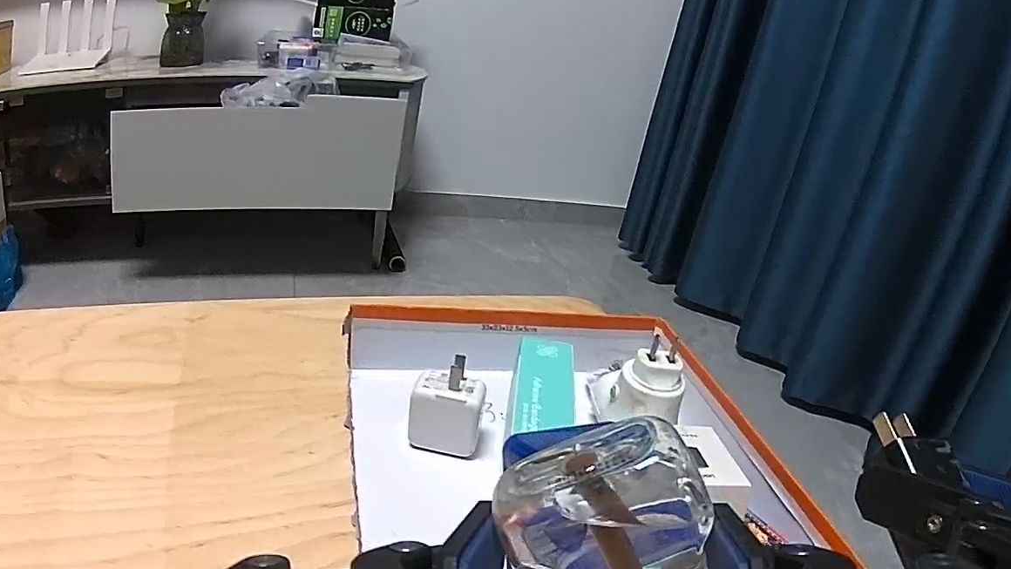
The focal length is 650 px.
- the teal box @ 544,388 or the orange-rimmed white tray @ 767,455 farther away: orange-rimmed white tray
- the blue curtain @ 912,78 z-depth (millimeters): 986
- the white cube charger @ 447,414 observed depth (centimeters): 35
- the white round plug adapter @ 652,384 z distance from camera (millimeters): 381
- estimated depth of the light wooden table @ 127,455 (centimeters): 29
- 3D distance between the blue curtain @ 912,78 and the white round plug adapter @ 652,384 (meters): 0.96
